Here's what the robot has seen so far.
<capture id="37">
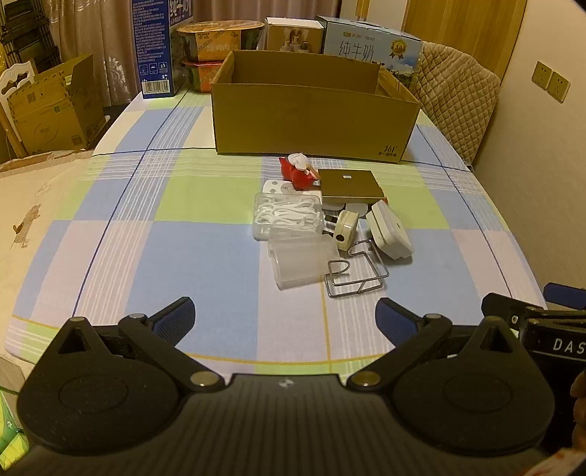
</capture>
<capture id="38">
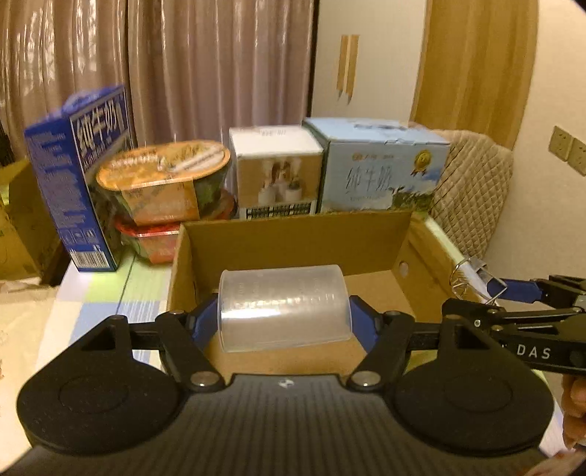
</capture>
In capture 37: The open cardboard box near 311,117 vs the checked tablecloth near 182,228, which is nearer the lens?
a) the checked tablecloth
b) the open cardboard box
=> a) the checked tablecloth
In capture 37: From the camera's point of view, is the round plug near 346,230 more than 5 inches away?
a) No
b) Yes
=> b) Yes
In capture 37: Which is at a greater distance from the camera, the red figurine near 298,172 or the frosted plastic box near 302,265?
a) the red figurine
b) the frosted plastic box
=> a) the red figurine
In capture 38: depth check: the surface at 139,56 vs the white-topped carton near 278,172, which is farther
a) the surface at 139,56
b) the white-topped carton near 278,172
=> a) the surface at 139,56
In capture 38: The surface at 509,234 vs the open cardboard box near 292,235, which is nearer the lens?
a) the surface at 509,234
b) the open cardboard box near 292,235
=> b) the open cardboard box near 292,235
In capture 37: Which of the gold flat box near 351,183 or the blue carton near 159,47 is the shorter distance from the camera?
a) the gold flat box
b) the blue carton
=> a) the gold flat box
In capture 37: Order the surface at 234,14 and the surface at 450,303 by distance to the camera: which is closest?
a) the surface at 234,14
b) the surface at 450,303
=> b) the surface at 450,303
